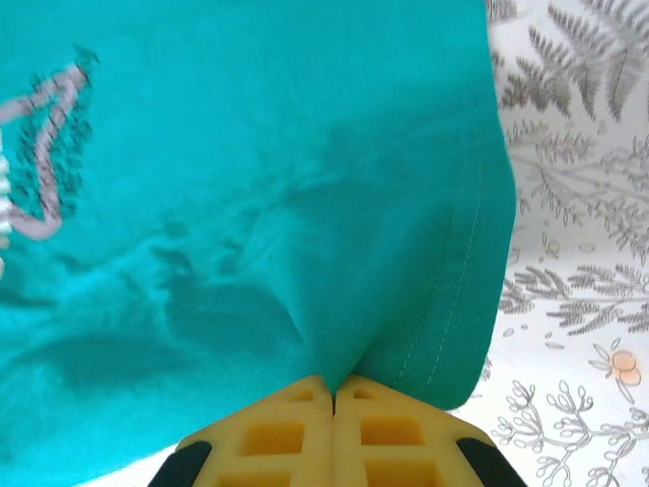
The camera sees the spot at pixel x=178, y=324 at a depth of 0.236 m.
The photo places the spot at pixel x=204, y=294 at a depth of 0.240 m.
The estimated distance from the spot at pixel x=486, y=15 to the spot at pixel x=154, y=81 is 0.225 m.
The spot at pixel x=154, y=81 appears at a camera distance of 0.278 m.
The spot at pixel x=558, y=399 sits 0.207 m from the camera.
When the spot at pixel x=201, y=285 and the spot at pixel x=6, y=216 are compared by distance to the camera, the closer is the spot at pixel x=201, y=285.
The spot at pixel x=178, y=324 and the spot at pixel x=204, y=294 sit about 0.023 m from each other.
